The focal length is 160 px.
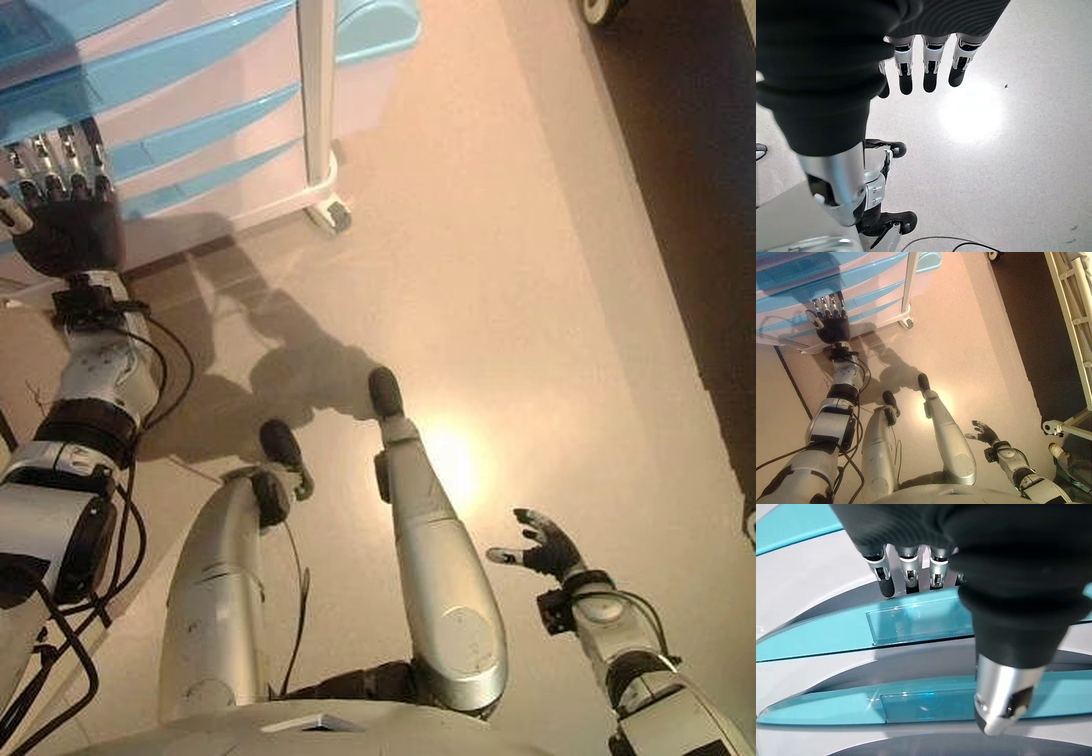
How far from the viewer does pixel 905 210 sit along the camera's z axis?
0.609 meters

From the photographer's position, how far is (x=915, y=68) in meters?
0.649

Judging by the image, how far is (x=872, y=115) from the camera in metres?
0.639

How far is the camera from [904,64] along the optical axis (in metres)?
0.137
